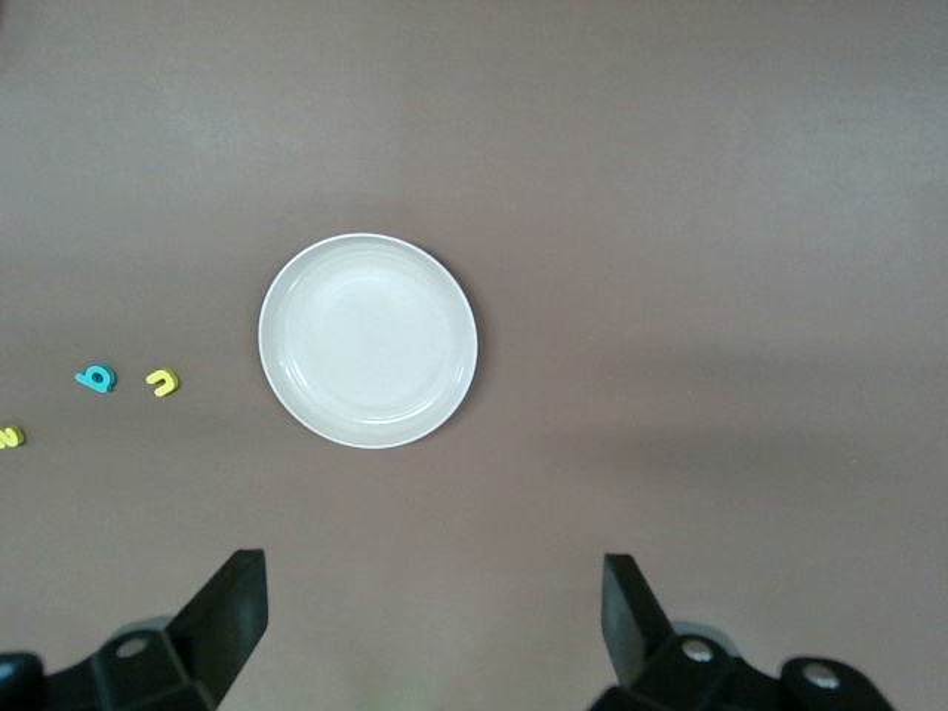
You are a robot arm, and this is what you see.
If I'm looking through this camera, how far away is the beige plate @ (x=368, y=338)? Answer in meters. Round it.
That's 0.54 meters.
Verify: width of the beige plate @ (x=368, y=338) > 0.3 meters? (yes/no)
no
